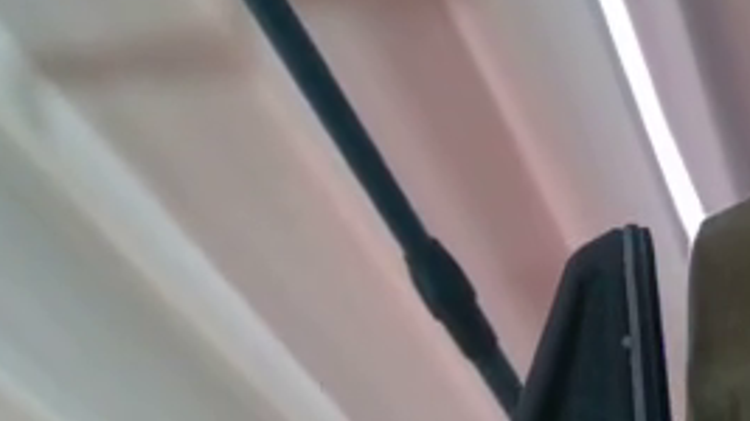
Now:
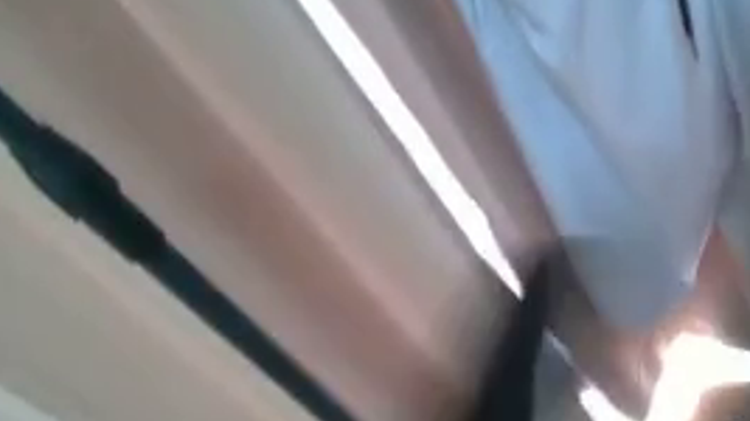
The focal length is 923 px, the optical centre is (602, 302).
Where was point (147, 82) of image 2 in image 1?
[506, 186]
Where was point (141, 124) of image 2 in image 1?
[489, 217]
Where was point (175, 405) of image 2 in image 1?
out of view
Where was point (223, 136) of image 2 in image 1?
[551, 238]
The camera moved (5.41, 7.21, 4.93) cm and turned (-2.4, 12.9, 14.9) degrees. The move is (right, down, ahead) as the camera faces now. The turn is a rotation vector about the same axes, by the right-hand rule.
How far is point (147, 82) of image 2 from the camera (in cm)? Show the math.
Match in image 1: (506, 186)
Lens distortion: small
Corrected for the turn = (506, 186) rotated by (2.4, -12.9, -14.9) degrees = (254, 198)
Disparity in y = 198 − 82 = 116 px
Pixels from centre = 198 − 302 = -104 px
Depth = (focal length × move down − pixels from centre × move ahead) ÷ disparity = (923 × 7.21 − (-104) × 4.93) ÷ 116 = (6654.83 − (-512.72)) ÷ 116 = 7167.55 ÷ 116 = 61.8 cm
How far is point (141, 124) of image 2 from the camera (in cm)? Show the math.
Match in image 1: (489, 217)
Lens distortion: small
Corrected for the turn = (489, 217) rotated by (2.4, -12.9, -14.9) degrees = (245, 234)
Disparity in y = 234 − 124 = 110 px
Pixels from centre = 234 − 302 = -68 px
Depth = (focal length × move down − pixels from centre × move ahead) ÷ disparity = (923 × 7.21 − (-68) × 4.93) ÷ 110 = (6654.83 − (-335.24)) ÷ 110 = 6990.07 ÷ 110 = 63.5 cm
